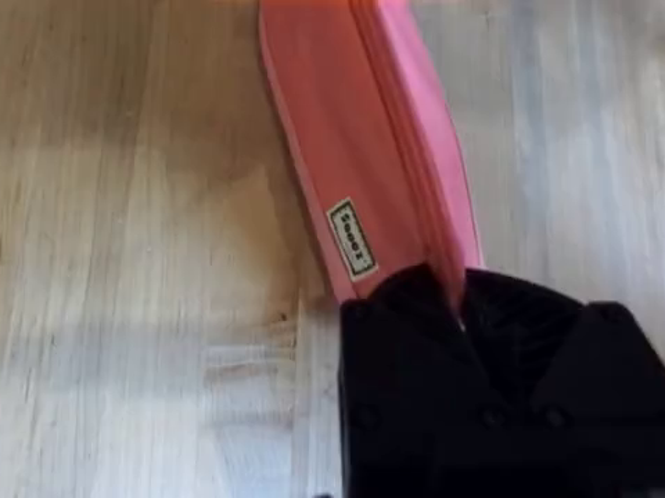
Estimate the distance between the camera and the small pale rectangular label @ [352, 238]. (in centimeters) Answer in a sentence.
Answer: The small pale rectangular label @ [352, 238] sits about 22 cm away.
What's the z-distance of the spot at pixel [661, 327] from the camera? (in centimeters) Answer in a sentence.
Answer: The camera is 33 cm from the spot at pixel [661, 327].
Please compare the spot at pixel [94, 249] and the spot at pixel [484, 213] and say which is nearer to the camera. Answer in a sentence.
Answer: The spot at pixel [94, 249] is closer to the camera.
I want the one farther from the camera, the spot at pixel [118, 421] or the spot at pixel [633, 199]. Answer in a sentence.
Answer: It would be the spot at pixel [633, 199].
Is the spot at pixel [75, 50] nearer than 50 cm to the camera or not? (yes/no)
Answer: yes
